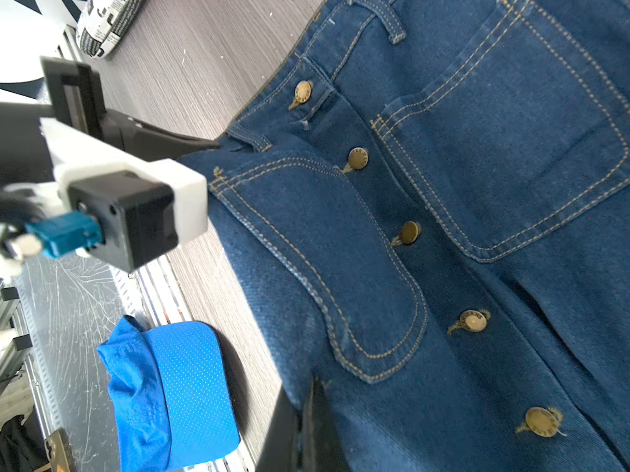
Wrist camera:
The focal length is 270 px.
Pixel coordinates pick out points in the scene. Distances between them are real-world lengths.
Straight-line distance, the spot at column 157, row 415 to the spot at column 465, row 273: 14 inches.
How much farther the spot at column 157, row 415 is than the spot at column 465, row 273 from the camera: 4 inches.
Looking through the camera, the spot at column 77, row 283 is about 19 inches away.
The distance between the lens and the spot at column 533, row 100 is 7 inches.
